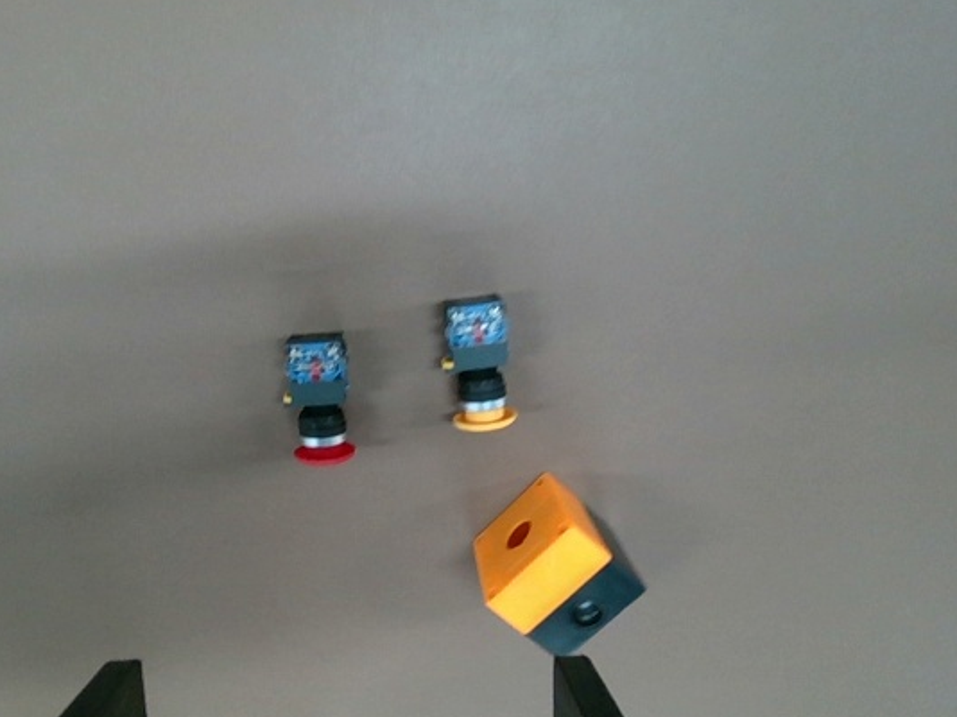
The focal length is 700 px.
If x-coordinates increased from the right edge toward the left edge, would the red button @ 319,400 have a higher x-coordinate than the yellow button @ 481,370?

yes

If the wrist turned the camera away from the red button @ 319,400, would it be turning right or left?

right

